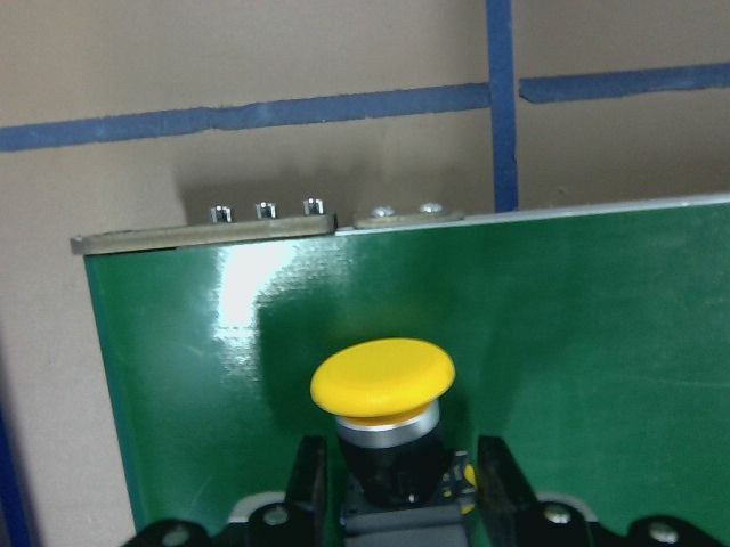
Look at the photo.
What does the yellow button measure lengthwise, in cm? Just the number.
4
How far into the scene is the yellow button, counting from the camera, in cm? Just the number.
15
